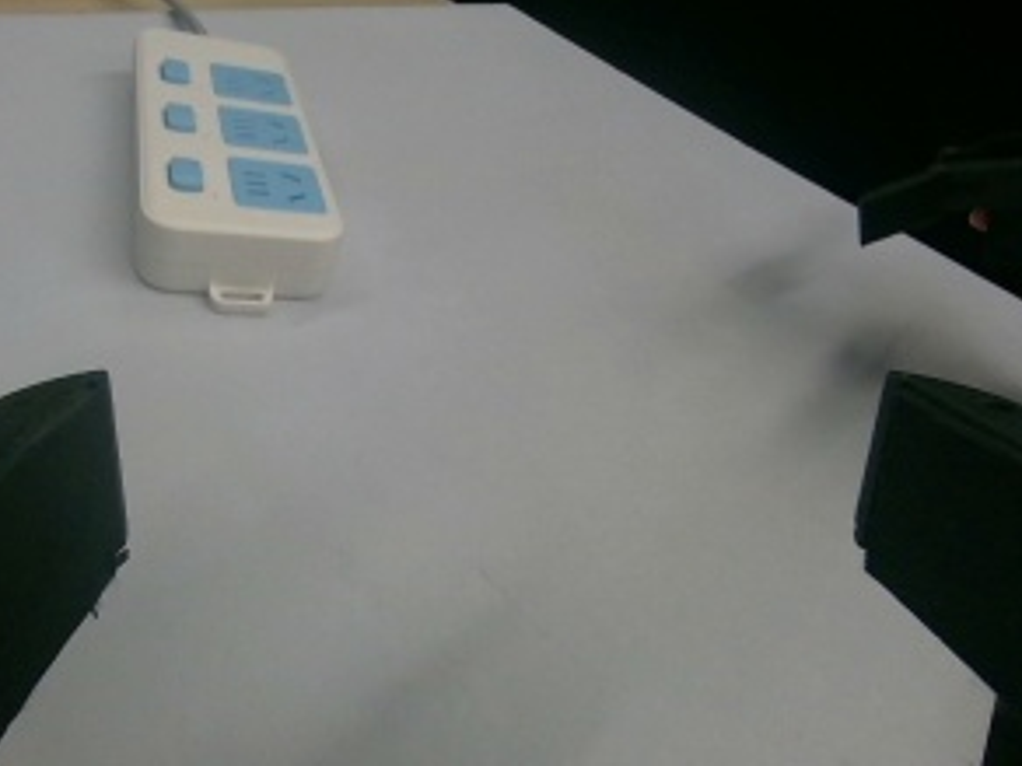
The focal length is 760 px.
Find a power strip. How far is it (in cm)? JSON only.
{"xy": [236, 204], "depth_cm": 26.7}
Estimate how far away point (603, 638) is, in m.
0.214
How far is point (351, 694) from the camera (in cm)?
18.1
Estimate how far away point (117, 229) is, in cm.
28.4
